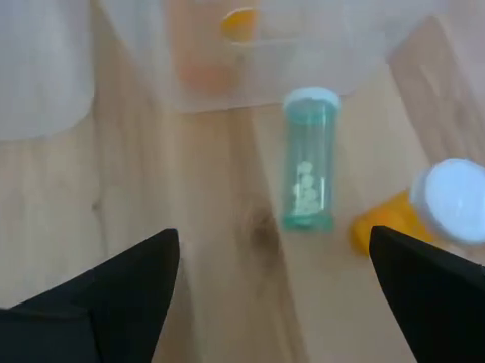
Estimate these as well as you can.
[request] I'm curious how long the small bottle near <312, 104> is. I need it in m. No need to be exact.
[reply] 0.07
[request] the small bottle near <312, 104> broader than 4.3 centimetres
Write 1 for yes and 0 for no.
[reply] 0
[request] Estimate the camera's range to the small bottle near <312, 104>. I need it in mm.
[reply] 161
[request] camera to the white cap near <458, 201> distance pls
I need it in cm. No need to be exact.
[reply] 10
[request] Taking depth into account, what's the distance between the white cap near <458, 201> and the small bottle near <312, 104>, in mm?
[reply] 84
